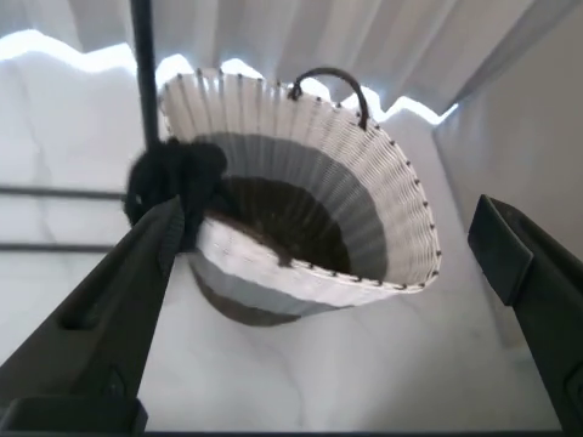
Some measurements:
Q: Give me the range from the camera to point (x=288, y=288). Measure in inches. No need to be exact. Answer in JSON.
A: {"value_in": 25}
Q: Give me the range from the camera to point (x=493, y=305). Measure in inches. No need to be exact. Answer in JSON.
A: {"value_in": 45}
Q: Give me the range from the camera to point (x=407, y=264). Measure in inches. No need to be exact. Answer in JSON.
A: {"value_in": 27}
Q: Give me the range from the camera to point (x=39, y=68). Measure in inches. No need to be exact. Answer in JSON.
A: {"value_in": 44}
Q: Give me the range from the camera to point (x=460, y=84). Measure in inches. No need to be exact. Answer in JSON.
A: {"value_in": 53}
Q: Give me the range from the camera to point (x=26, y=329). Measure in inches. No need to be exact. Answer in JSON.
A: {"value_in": 32}
